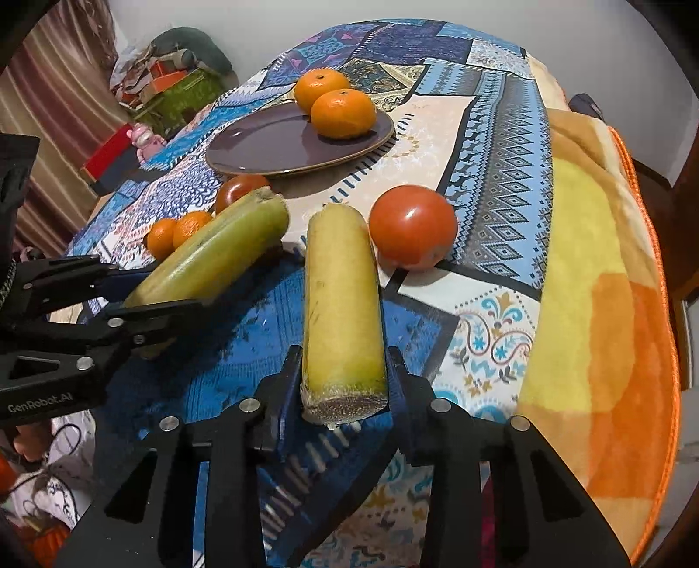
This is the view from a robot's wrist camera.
- How far does the camera sit from the point at 226,114? In millimetres, please. A rough figure will do. Digits only.
= 455
- Find how much deeper the point at 508,292 is than the point at 368,501 in this image. In millimetres, please. A rough figure will do. Digits only.
= 37
- The point at 181,178 further away than the point at 525,405? Return a boolean.
= True
- how far is the point at 525,405 from the point at 226,114 in real life
In millimetres, please. A rough figure will do. Digits only.
= 654
